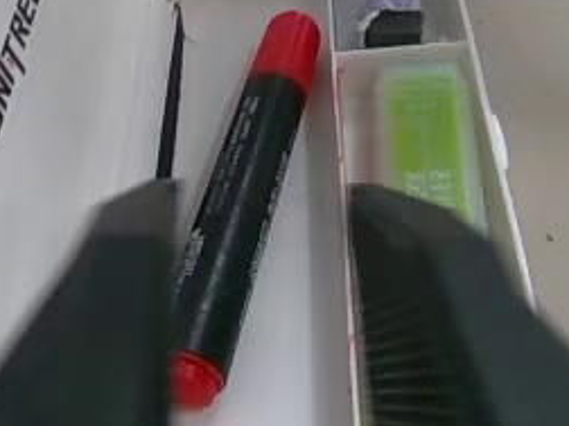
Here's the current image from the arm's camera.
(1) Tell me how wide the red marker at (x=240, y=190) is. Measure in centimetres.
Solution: 1.8 centimetres
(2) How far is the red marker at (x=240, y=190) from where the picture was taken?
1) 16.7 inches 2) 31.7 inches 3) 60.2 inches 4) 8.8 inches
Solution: 4
